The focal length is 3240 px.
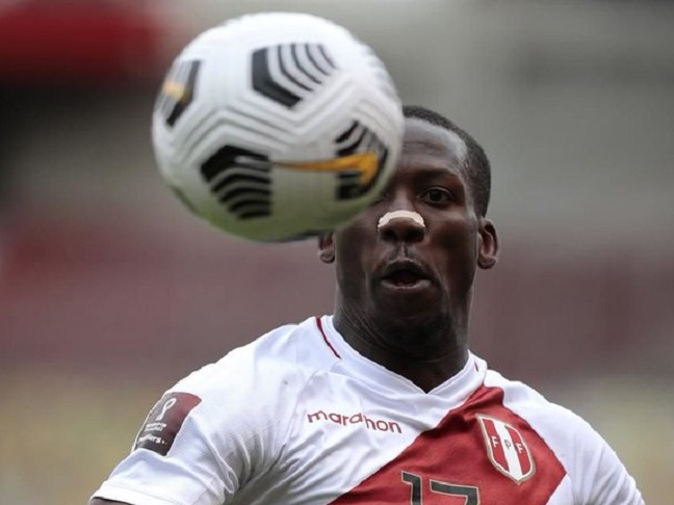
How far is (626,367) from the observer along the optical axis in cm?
2745

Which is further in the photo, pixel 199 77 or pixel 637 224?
pixel 637 224

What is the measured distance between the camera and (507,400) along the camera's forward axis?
10137 mm

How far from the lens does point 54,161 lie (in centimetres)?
3402

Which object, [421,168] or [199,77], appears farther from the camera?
[421,168]

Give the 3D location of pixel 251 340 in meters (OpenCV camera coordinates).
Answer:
(-0.70, 0.72, 26.47)

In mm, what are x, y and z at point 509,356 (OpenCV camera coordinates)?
(1474, 895, 27756)

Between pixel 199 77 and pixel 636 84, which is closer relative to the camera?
pixel 199 77

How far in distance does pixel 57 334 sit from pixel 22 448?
210 cm

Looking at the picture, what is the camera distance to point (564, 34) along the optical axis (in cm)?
3473

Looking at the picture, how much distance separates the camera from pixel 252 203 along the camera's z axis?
24.3 ft

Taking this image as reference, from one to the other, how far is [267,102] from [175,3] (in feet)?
83.3

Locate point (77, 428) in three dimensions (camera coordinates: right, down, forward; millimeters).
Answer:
(-2029, 1378, 25374)

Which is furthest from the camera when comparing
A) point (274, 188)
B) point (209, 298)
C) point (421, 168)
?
point (209, 298)

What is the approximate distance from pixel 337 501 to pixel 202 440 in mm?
608

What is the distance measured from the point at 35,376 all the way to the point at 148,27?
725 cm

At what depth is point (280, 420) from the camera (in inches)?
346

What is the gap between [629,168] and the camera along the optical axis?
1305 inches

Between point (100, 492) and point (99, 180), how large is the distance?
997 inches

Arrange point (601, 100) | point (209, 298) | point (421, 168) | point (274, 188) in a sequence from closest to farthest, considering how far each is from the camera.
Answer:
1. point (274, 188)
2. point (421, 168)
3. point (209, 298)
4. point (601, 100)

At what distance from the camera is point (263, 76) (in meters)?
7.40

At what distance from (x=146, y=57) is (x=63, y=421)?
8349 millimetres

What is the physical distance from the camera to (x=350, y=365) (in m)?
9.57
